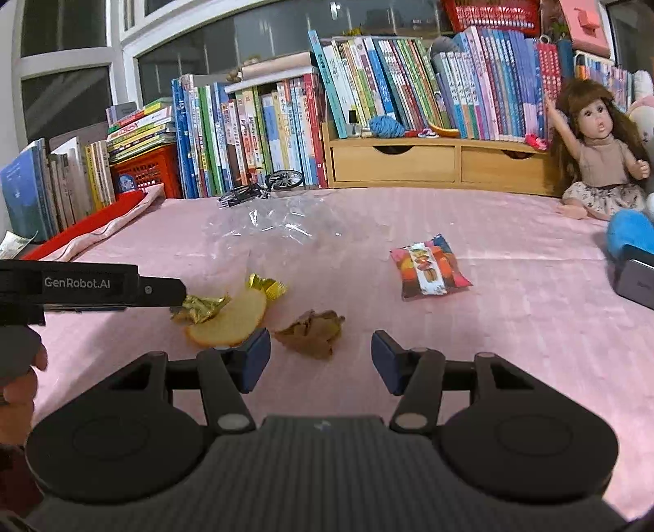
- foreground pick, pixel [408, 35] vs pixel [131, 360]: pixel [131, 360]
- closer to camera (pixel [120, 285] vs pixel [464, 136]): pixel [120, 285]
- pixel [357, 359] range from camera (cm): 19
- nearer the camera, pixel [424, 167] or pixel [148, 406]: pixel [148, 406]
